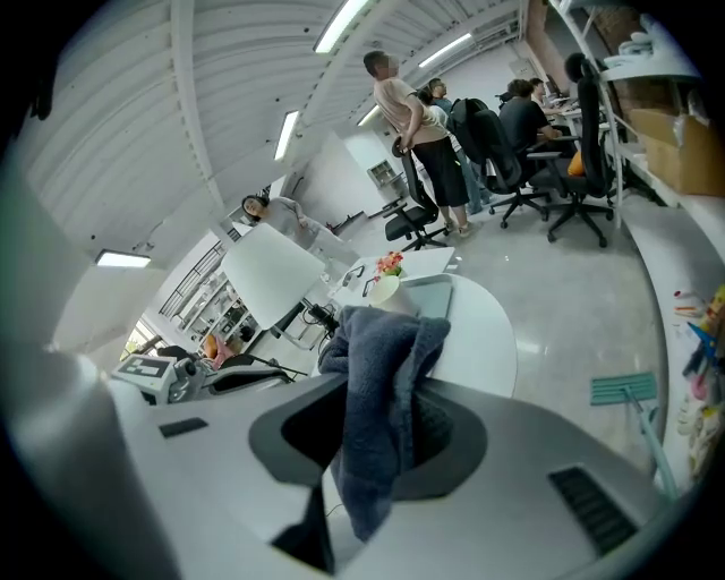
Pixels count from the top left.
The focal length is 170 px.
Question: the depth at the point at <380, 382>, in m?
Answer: It's about 0.08 metres away.

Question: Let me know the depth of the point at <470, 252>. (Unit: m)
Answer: 1.34 metres from the camera.

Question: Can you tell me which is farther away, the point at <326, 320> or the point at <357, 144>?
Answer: The point at <357, 144> is farther.

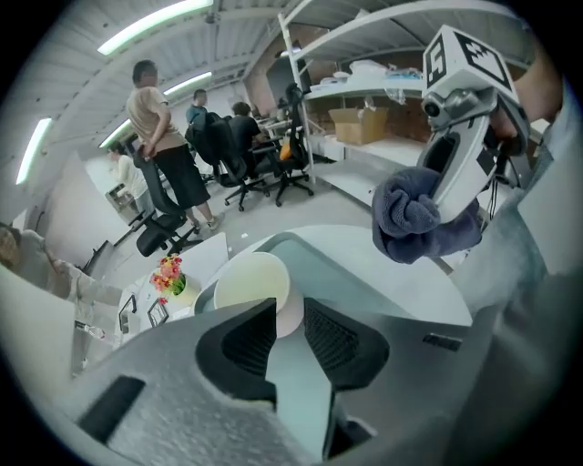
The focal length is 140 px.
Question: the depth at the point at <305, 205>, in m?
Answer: It's about 1.40 metres away.

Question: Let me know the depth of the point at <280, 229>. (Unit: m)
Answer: 1.24 metres from the camera.

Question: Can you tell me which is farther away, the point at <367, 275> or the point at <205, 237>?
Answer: The point at <205, 237> is farther.

